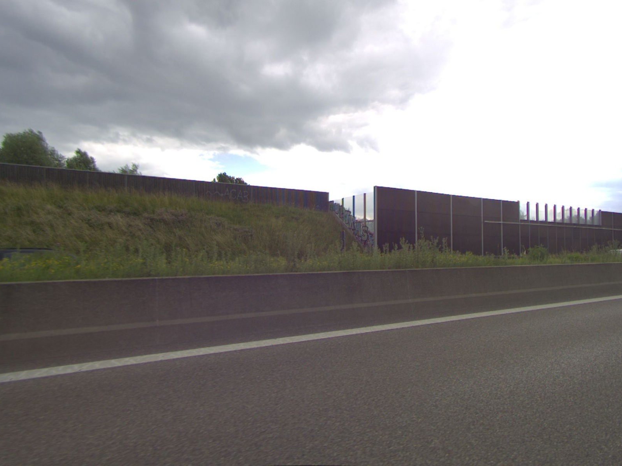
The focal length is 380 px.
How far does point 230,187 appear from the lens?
129ft

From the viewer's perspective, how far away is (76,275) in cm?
543

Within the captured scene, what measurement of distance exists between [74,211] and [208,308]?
27582mm

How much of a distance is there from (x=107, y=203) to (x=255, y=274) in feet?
94.5

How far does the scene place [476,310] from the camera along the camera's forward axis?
8.19m

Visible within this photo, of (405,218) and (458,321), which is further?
(405,218)

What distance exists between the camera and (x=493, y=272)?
9.61 metres

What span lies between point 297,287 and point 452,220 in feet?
120

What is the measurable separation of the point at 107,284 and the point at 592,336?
7377 mm

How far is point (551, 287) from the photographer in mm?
10802

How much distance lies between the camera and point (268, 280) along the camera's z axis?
6.49m

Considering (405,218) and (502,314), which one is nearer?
(502,314)

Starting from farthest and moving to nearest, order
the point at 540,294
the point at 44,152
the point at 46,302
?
the point at 44,152
the point at 540,294
the point at 46,302

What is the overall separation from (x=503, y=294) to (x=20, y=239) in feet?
90.4

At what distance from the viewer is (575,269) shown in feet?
38.2

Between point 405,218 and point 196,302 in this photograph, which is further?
point 405,218

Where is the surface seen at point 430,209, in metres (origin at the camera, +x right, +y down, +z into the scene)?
(11.95, -2.30, 38.22)

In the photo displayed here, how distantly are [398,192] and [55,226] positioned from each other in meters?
27.8

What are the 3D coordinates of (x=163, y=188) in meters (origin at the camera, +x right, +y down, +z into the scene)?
(-13.77, -4.03, 35.86)

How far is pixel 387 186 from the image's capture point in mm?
35392

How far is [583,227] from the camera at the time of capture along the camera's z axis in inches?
2116

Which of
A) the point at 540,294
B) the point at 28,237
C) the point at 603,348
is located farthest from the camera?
the point at 28,237

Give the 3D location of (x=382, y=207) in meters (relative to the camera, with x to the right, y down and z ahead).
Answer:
(6.51, -2.21, 34.95)
